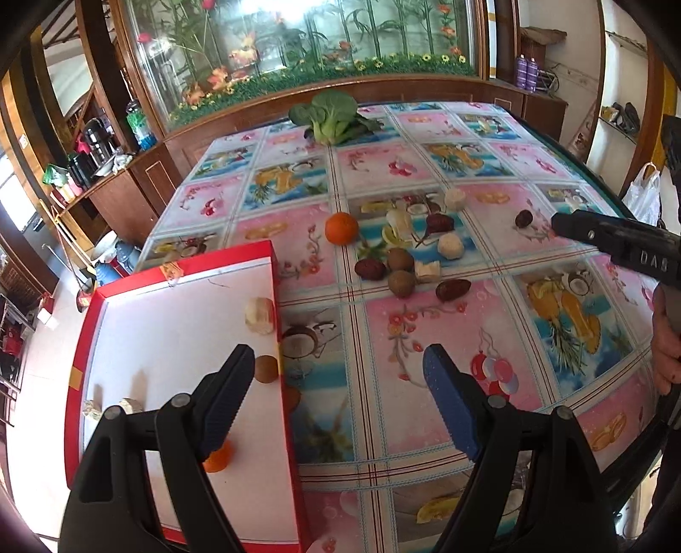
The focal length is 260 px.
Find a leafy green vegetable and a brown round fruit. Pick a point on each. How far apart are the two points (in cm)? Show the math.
Leafy green vegetable: pixel (334, 120), depth: about 38.4 cm
Brown round fruit: pixel (400, 281), depth: about 20.5 cm
Offset across the image: about 27.8 cm
Depth offset = 38.4 - 20.5 = 17.9 cm
Total distance = sqrt(offset across the image^2 + depth offset^2) = sqrt(27.8^2 + 17.9^2) = 33.1 cm
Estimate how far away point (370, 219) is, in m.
0.28
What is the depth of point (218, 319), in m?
0.22
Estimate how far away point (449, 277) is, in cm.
21.9
